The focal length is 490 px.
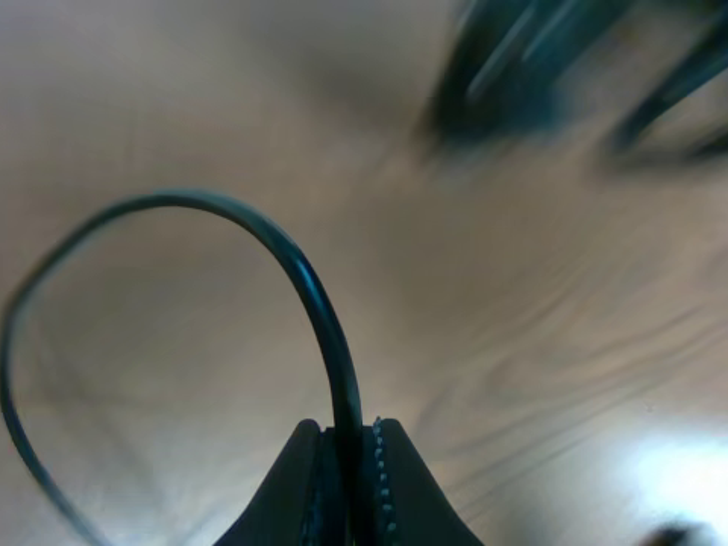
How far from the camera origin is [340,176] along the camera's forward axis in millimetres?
433

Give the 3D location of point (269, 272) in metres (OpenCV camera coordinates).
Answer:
(-0.073, -0.001, 0.379)

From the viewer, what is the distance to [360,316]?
39.8 centimetres

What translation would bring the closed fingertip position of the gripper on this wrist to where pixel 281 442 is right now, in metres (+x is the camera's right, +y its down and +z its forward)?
(-0.055, 0.085, 0.249)

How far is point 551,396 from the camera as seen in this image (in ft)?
1.47

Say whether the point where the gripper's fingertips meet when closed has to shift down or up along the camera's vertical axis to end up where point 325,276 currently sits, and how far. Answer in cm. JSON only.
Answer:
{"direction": "up", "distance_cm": 3.1}

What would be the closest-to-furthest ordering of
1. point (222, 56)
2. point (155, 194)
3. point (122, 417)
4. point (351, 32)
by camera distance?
point (122, 417), point (155, 194), point (222, 56), point (351, 32)

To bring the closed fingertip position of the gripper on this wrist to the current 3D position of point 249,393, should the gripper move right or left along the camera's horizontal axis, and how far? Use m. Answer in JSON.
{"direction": "left", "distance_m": 0.077}

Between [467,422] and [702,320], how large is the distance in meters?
0.35

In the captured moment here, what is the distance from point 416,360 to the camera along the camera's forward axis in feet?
1.33

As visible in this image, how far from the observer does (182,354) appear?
336 mm

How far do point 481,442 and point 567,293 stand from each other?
183mm

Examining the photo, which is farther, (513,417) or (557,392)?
(557,392)

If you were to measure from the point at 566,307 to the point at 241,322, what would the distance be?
316 millimetres

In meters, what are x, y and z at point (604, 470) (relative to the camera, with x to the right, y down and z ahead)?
(0.216, 0.178, 0.446)

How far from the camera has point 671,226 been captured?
597 millimetres

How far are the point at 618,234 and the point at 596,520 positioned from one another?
29.9 centimetres

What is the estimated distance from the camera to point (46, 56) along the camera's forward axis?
361 millimetres

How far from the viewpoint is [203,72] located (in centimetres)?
41.2

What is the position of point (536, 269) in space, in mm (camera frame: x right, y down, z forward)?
(169, -4, 490)

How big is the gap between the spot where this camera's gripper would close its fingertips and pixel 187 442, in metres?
0.26

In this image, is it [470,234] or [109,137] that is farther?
[470,234]

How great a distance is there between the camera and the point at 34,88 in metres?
0.35

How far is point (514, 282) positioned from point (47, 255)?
386 millimetres

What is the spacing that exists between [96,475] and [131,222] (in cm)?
16.9

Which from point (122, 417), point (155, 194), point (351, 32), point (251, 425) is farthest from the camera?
point (351, 32)

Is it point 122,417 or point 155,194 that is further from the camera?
point 155,194
